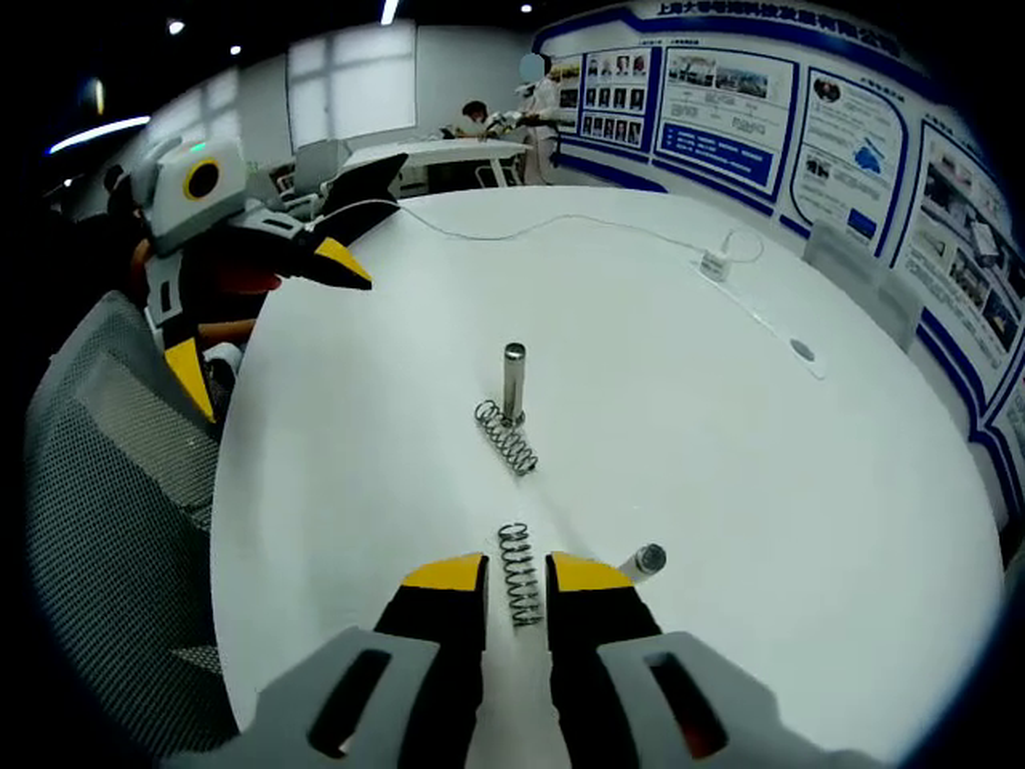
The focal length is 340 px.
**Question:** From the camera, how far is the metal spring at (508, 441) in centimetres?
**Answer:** It's about 20.1 centimeters away.

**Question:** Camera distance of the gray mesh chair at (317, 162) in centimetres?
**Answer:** 180.7 centimeters or so.

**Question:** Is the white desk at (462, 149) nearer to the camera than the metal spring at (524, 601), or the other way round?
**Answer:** The metal spring, it seems.

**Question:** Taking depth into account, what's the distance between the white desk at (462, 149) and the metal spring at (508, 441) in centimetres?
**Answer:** Around 205.8 centimeters.

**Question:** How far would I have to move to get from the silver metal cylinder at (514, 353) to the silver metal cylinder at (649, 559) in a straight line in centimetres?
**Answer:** Roughly 11.7 centimeters in a straight line.

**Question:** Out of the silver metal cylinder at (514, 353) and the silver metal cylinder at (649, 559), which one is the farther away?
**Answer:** The silver metal cylinder at (514, 353) is the more distant one.

